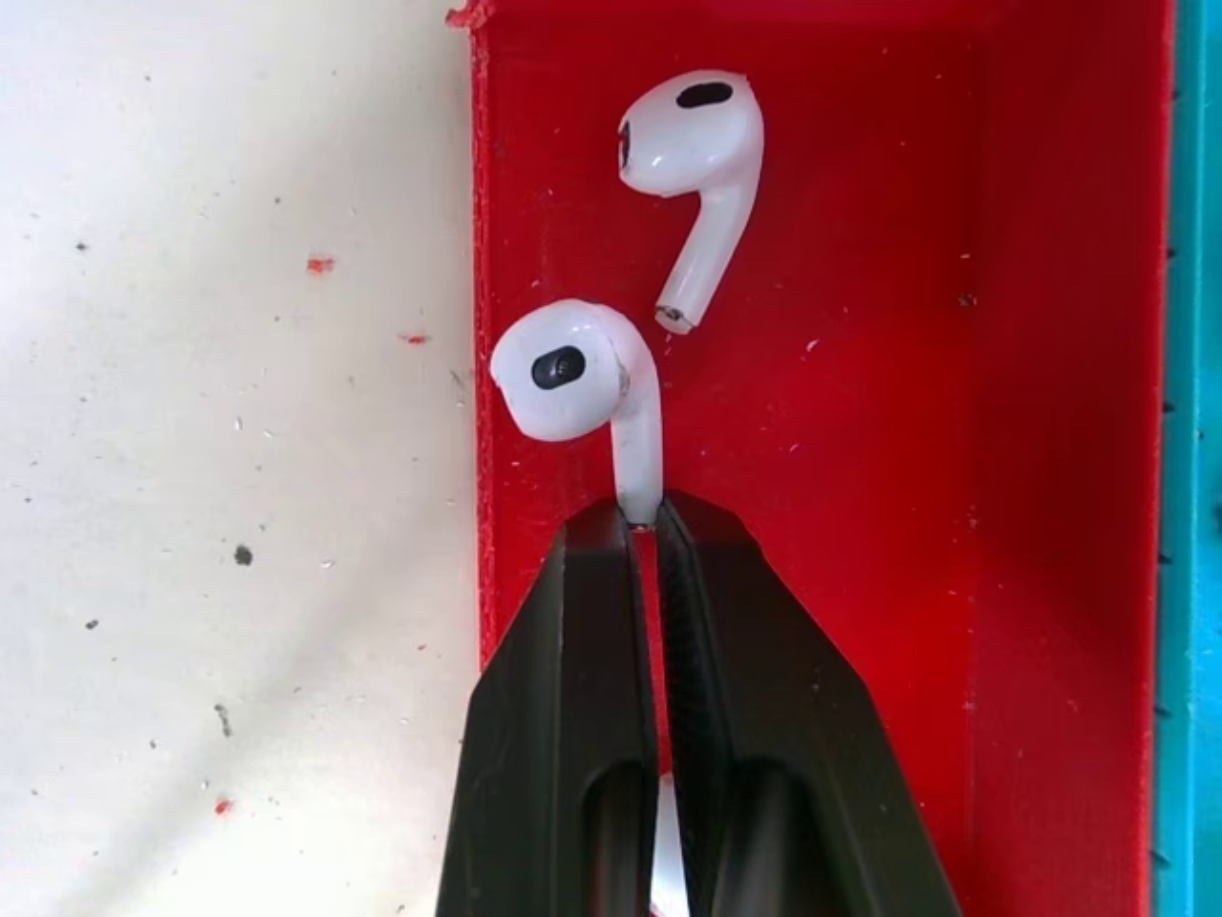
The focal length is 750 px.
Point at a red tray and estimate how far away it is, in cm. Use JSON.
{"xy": [913, 383], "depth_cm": 11.7}
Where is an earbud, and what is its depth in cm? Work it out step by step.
Position in the image: (575, 371)
Endpoints: (514, 324), (661, 449)
Size in pixels = √((661 - 514)² + (449 - 324)²) = 193 px
Actual size ≈ 2.5 cm
Distance from the camera = focal length × actual size / size in pixels = 750 × 2.5 / 193 = 9.7 cm
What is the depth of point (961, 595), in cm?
12.3
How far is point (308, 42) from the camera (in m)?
0.107
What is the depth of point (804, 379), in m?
0.114
